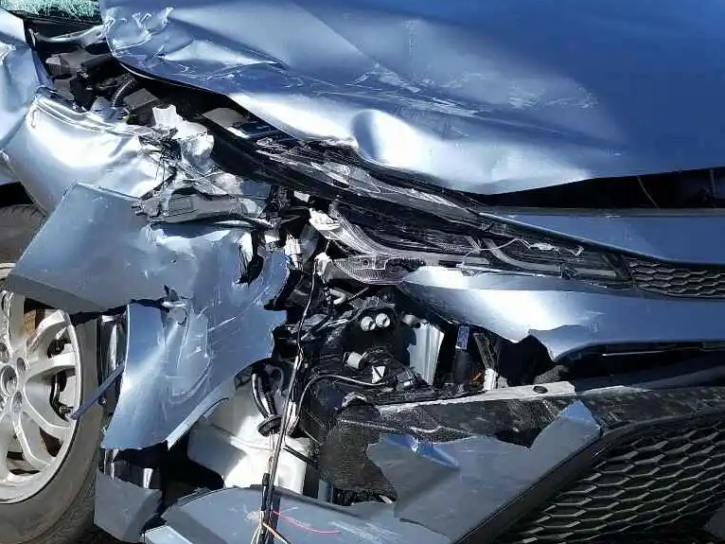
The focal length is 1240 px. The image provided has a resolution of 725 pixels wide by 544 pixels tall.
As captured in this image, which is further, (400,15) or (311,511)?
(400,15)

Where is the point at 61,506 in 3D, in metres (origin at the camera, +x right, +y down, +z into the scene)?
(-0.61, 0.48, 2.53)

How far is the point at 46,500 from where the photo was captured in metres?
2.57

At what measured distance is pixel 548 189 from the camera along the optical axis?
7.70ft

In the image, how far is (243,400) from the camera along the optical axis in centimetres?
228

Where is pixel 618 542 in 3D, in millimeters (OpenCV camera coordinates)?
(468, 494, 2323)

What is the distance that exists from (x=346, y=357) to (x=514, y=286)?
327 millimetres

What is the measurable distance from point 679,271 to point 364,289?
564 mm

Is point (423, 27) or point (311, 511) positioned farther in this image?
point (423, 27)

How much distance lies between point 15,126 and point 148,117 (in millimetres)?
296

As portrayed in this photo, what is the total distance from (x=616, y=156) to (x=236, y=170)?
0.72 meters

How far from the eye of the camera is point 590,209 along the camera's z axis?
2.30 meters

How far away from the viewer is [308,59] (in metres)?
2.49

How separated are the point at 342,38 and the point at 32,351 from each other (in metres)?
0.94

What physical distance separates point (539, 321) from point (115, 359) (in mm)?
815

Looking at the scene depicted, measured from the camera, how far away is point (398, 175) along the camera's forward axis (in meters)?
2.28

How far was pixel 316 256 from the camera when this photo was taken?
224 cm

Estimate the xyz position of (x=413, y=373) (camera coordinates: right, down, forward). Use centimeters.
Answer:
(9, 18, 220)

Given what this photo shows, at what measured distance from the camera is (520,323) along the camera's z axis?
2.10 meters

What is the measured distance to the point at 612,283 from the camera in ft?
7.17
